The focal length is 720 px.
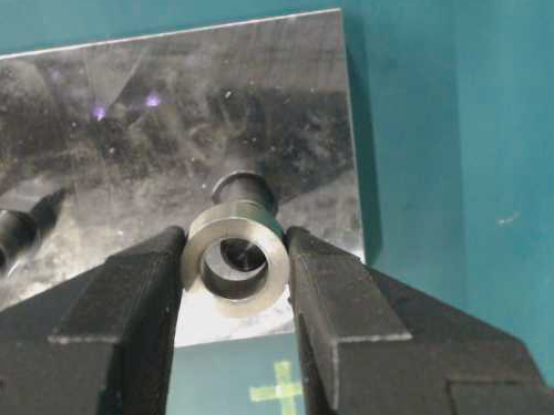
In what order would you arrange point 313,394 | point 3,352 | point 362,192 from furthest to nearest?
point 362,192, point 313,394, point 3,352

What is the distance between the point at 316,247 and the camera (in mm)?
135

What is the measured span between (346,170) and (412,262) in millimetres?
54

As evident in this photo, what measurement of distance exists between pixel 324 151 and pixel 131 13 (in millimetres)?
74

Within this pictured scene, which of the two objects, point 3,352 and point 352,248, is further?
point 352,248

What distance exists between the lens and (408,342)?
90 millimetres

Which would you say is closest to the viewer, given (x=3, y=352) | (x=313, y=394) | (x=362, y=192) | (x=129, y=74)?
(x=3, y=352)

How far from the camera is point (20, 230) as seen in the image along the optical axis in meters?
0.20

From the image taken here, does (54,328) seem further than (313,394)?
No

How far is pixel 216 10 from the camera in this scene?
0.740ft

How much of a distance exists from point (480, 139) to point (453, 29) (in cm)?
3.7

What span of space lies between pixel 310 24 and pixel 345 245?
6.8 centimetres

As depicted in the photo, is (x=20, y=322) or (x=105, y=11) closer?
(x=20, y=322)

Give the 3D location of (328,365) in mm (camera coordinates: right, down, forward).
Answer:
(7, 22, 101)

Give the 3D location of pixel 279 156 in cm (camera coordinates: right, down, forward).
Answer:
(0.1, -1.5, 21.6)

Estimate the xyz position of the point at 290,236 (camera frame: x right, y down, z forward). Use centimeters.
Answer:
(0.3, 0.6, 14.6)

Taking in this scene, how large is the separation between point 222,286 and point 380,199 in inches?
4.09

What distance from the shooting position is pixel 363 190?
0.24m

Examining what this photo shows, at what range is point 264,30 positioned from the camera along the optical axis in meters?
0.20

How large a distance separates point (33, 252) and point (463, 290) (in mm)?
147

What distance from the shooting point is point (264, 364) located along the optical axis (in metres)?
0.26

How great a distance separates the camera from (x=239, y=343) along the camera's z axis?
0.854ft

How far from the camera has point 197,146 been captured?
214 mm
